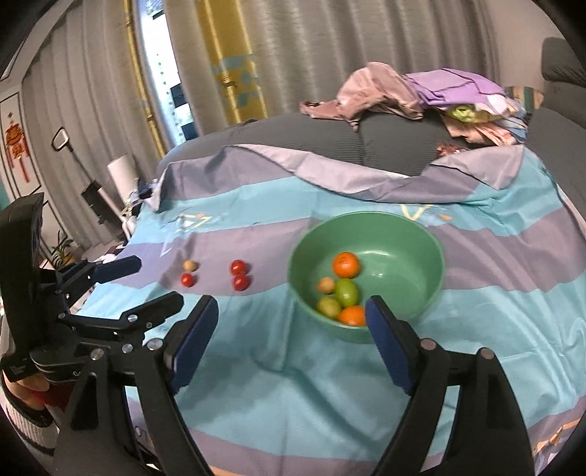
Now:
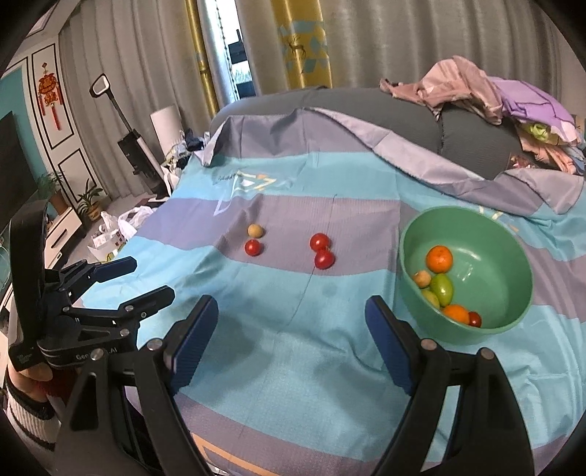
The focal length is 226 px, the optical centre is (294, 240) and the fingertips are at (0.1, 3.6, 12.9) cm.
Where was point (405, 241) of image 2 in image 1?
[297, 255]
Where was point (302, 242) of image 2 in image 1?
[226, 269]
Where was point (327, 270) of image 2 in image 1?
[244, 290]
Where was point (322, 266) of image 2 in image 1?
[239, 288]
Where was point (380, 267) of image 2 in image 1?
[284, 281]
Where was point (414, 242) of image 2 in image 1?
[319, 253]
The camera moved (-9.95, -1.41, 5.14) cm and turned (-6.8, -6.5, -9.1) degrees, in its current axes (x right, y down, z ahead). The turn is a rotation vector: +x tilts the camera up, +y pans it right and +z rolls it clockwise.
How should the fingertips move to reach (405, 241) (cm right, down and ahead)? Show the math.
Match in image 1: (297, 255)
Lens distortion: too large to triangulate
Depth ≈ 25.5 cm
Right of the camera ≈ 13.7 cm
Down from the camera ≈ 0.2 cm
From the fingertips = (right, down, depth) − fingertips = (13.7, 0.2, 25.5) − (0.1, 3.6, 12.9) = (13.6, -3.4, 12.6) cm
Between the fingers? no
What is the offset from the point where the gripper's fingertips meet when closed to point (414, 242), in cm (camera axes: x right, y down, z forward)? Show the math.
Match in image 1: (319, 253)
Lens distortion: too large to triangulate
Depth ≈ 28.9 cm
Right of the camera ≈ 17.2 cm
Down from the camera ≈ 0.3 cm
From the fingertips = (right, down, depth) − fingertips = (17.2, 0.3, 28.9) − (0.1, 3.6, 12.9) = (17.1, -3.3, 16.0) cm
Between the fingers? no
